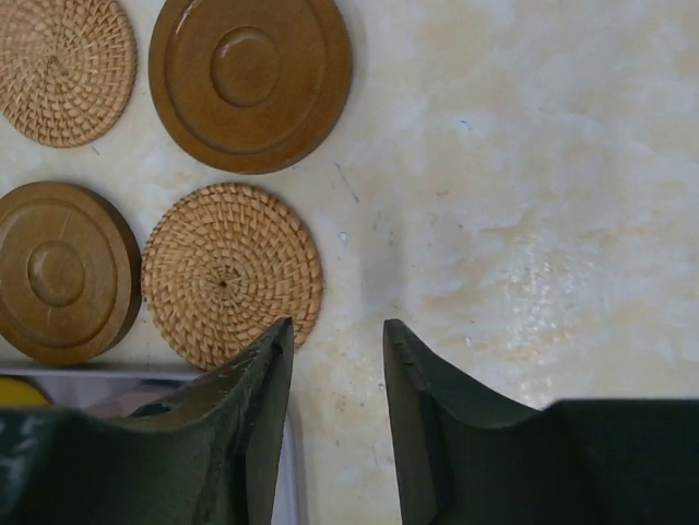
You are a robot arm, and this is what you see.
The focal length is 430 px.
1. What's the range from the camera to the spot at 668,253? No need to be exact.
0.20 m
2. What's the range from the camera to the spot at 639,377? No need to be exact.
0.21 m
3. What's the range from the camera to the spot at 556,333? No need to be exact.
0.21 m
